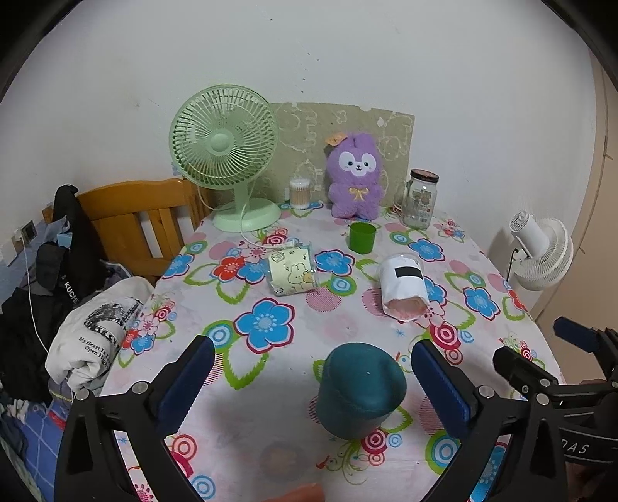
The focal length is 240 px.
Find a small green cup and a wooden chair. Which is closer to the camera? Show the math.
Small green cup: at (362, 238), depth ≈ 43.7 cm
Wooden chair: at (135, 220), depth ≈ 63.4 cm
Comparison: 43.7 < 63.4
Closer to the camera: small green cup
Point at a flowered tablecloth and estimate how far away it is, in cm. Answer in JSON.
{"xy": [270, 324], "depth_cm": 31.7}
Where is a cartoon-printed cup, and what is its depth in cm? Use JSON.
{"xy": [292, 270], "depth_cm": 32.8}
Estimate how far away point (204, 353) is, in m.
0.098
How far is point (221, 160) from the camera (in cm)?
38.3
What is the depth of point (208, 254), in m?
0.449
